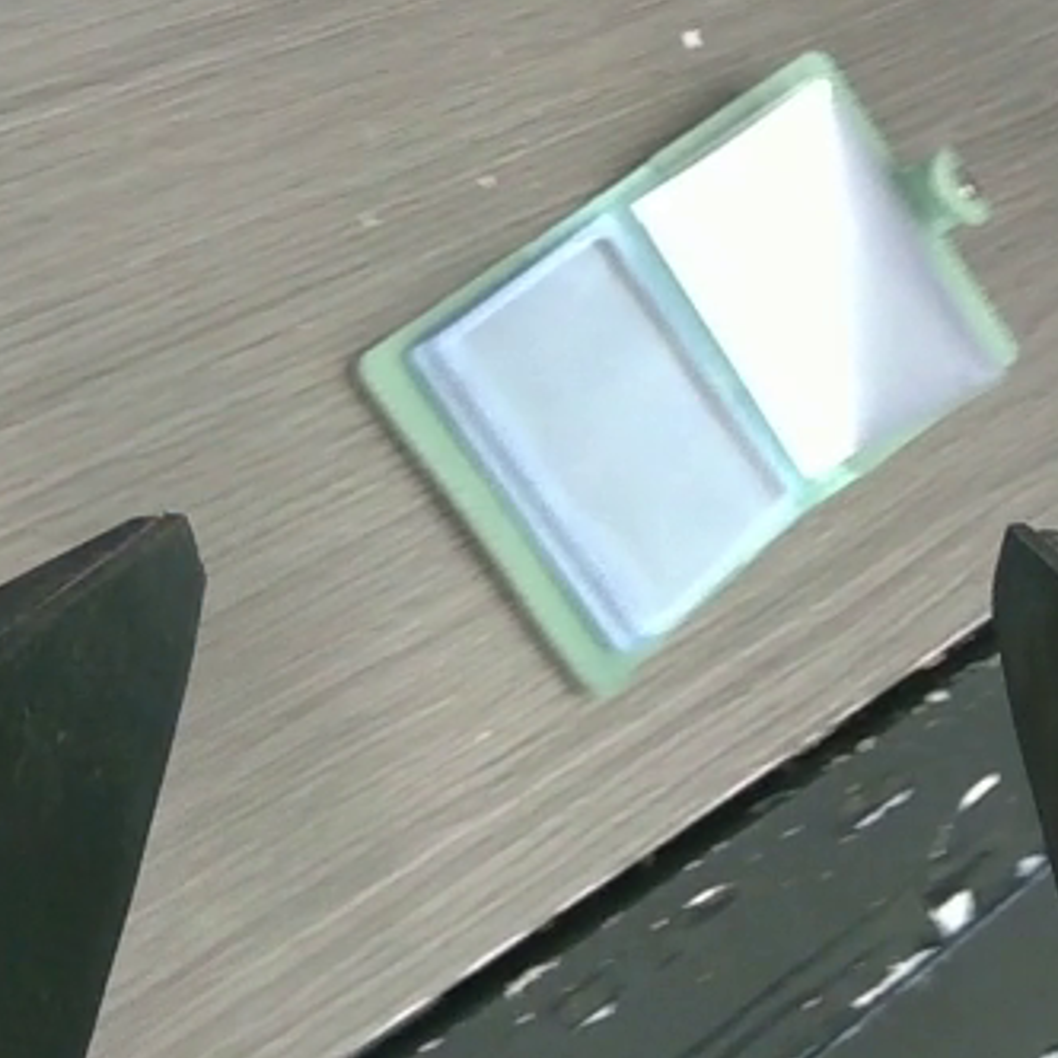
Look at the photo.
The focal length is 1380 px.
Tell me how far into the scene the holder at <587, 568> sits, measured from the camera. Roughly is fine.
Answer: 34 centimetres.
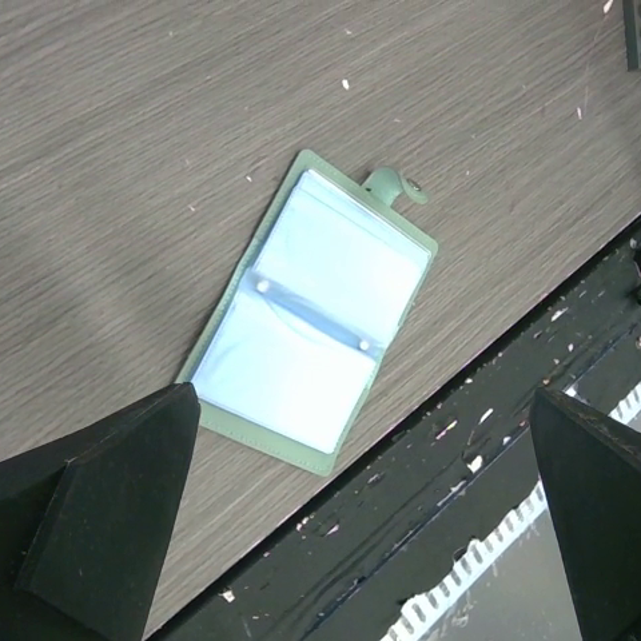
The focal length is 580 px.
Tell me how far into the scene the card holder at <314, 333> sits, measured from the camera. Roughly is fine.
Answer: 33 centimetres.
